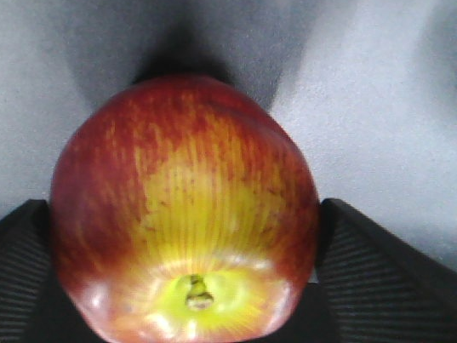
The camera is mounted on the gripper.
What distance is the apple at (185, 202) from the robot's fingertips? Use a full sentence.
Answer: Measured at the fingertips, my distance to the apple at (185, 202) is 3.1 cm.
